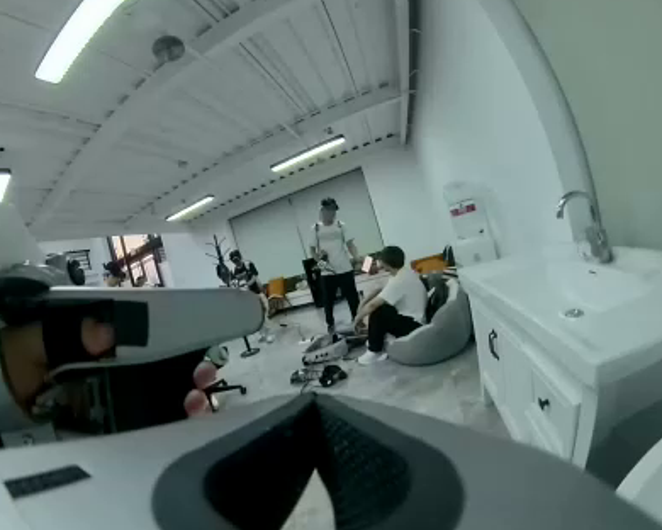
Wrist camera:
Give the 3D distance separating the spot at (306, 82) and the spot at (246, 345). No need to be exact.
~342cm
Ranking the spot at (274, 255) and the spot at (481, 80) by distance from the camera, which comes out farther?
The spot at (274, 255)
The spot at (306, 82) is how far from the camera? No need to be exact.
~241cm
